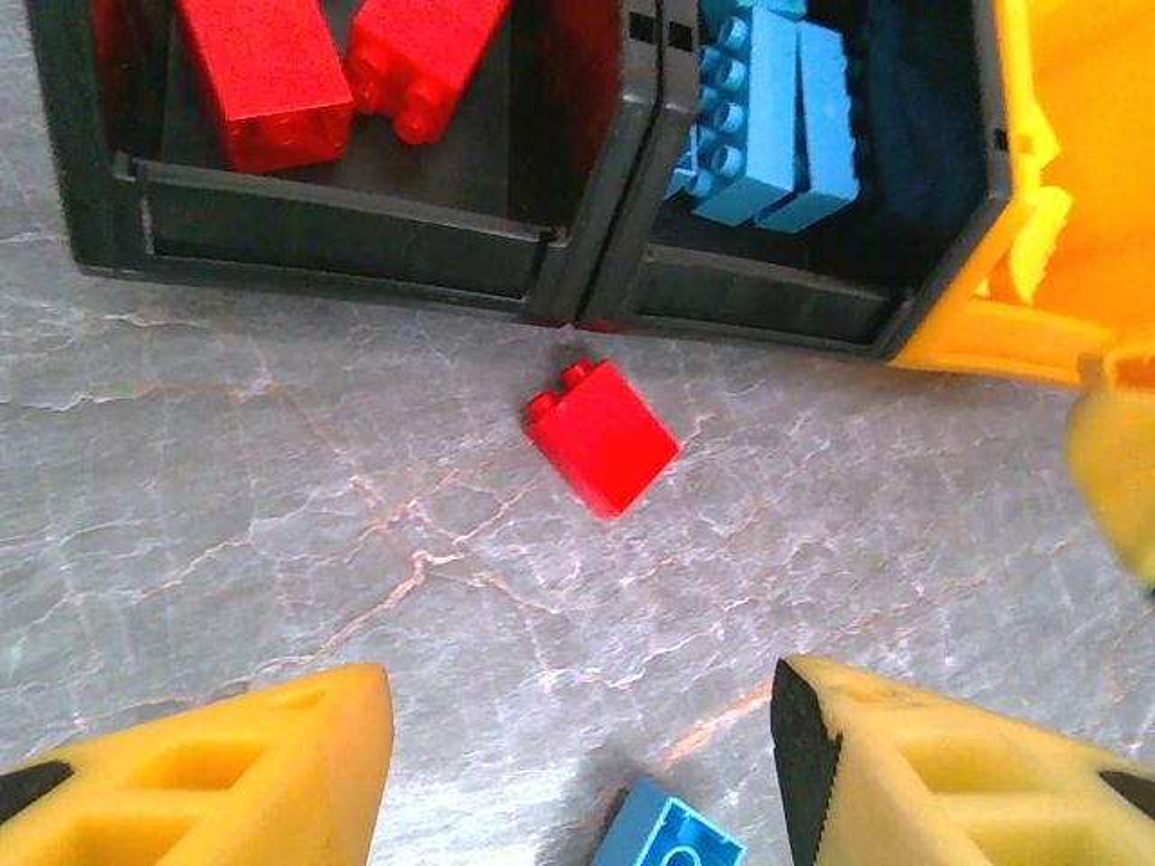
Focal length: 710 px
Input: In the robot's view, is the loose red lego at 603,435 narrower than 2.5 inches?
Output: Yes.
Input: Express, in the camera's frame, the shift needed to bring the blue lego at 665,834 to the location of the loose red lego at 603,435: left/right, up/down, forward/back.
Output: 0.7 inches to the left, then 4.6 inches up, then 0.3 inches forward.
